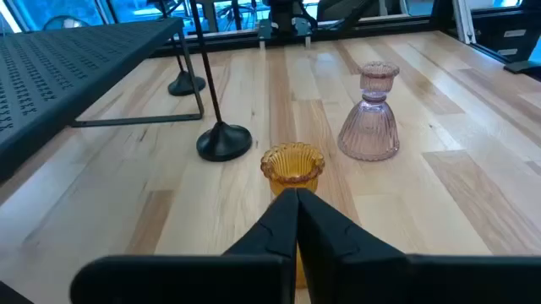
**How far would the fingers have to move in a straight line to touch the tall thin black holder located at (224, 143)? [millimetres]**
Around 234 millimeters

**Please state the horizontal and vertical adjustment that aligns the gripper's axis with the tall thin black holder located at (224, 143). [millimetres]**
Left: 69 millimeters, then down: 44 millimeters

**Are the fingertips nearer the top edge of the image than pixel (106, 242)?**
Yes

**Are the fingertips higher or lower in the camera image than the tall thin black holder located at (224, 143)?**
Lower

